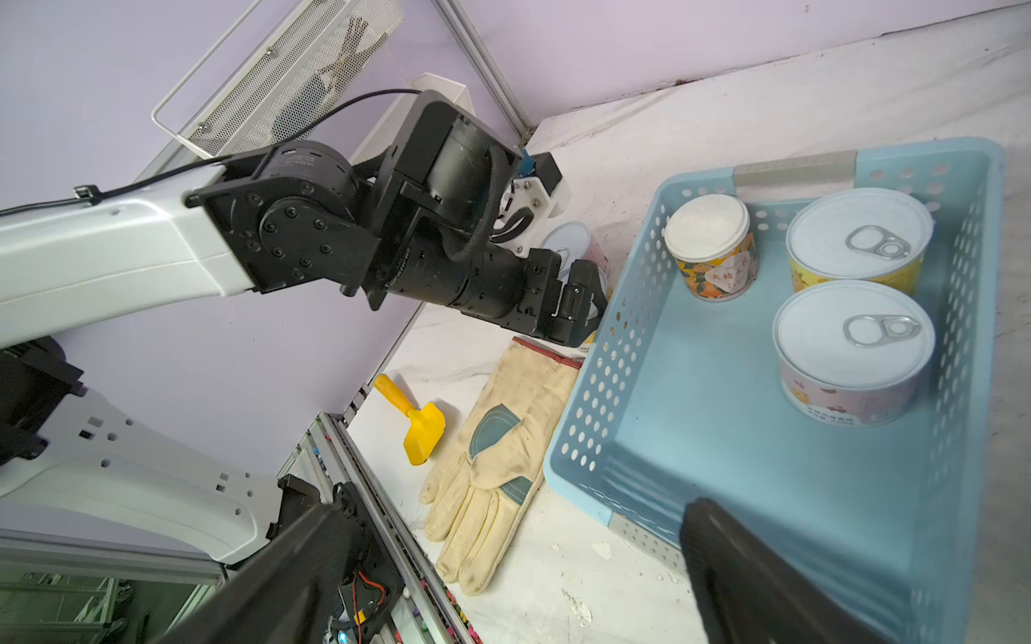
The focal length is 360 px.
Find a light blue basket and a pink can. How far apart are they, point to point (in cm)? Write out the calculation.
Light blue basket: at (861, 502), depth ≈ 23.3 cm
Pink can: at (854, 334), depth ≈ 22.8 cm
Difference across the image ≈ 10.2 cm
Depth difference = 23.3 - 22.8 = 0.5 cm
Total distance = sqrt(difference across the image^2 + depth difference^2) = sqrt(10.2^2 + 0.5^2) = 10.2 cm
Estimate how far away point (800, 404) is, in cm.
26.8
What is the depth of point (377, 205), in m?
0.21
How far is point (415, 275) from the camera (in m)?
0.23
